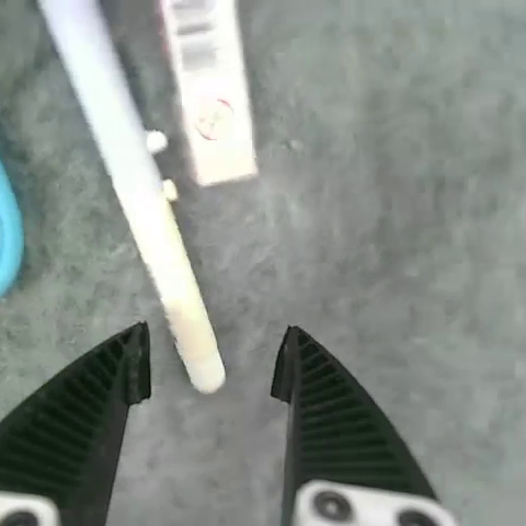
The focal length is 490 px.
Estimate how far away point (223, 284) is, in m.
0.156
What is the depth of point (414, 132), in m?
0.156
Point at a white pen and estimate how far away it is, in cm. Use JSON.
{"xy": [127, 197], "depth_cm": 13.6}
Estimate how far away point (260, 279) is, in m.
0.158
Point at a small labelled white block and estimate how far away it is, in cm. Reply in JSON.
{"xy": [209, 88], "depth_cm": 13.3}
